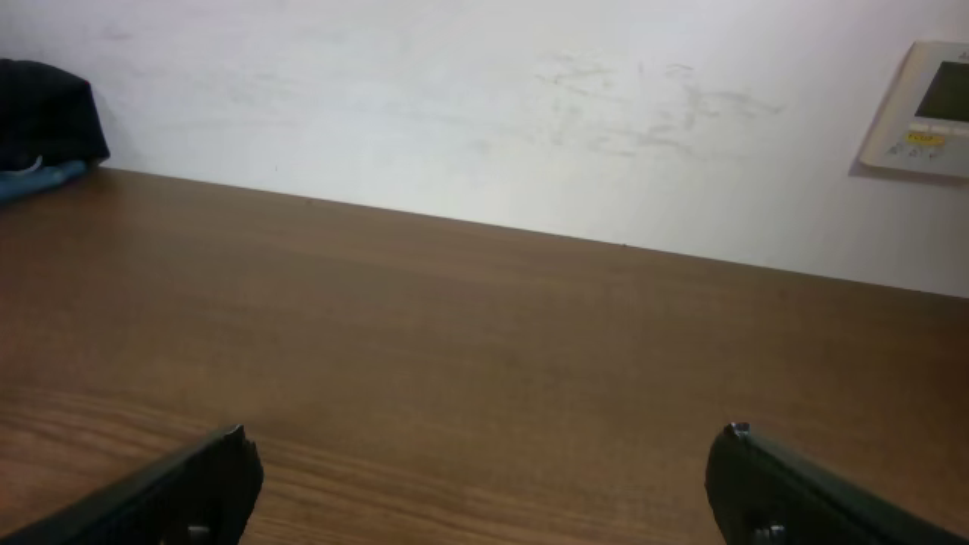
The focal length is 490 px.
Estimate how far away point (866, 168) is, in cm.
53.8
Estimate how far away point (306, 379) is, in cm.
35.5
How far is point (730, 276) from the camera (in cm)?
56.9
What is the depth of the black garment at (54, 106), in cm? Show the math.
Real size ≈ 11.6 cm
Edges: (54, 68), (54, 164)
Size in pixels = 164 - 68 = 96 px
Distance = focal length * real size / size in pixels = 490 * 11.6 / 96 = 59.2 cm
